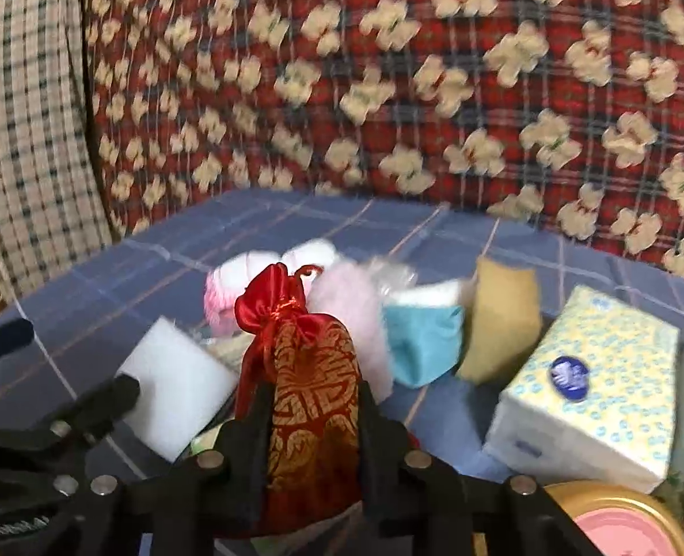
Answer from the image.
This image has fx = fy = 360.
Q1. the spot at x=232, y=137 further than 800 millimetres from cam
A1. No.

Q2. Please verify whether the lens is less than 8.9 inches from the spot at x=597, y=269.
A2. No.

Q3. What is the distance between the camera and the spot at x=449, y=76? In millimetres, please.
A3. From the lens, the spot at x=449, y=76 is about 366 millimetres away.

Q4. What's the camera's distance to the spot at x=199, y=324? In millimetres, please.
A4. The spot at x=199, y=324 lies at roughly 268 millimetres from the camera.

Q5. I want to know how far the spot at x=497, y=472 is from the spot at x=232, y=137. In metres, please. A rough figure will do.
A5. From the spot at x=497, y=472 to the spot at x=232, y=137 it is 0.64 metres.

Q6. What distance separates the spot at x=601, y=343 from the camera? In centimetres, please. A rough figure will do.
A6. From the lens, the spot at x=601, y=343 is about 15 centimetres away.

